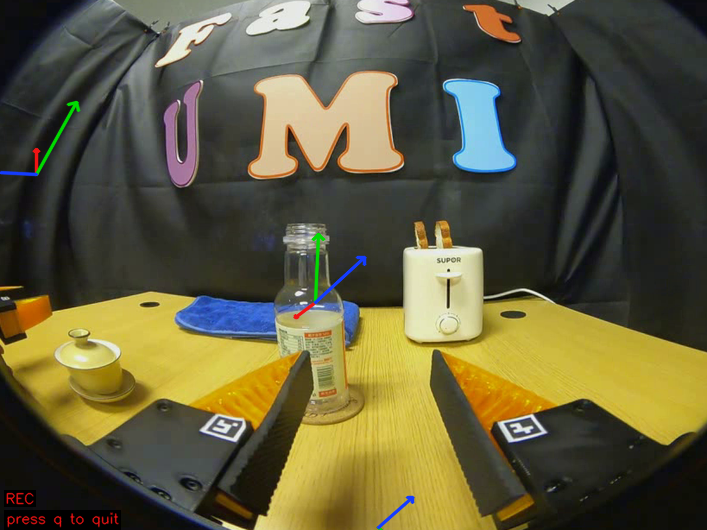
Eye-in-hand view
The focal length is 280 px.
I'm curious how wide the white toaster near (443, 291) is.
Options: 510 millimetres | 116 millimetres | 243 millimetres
116 millimetres

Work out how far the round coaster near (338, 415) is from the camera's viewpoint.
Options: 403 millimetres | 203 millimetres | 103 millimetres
203 millimetres

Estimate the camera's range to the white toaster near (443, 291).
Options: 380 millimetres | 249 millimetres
380 millimetres

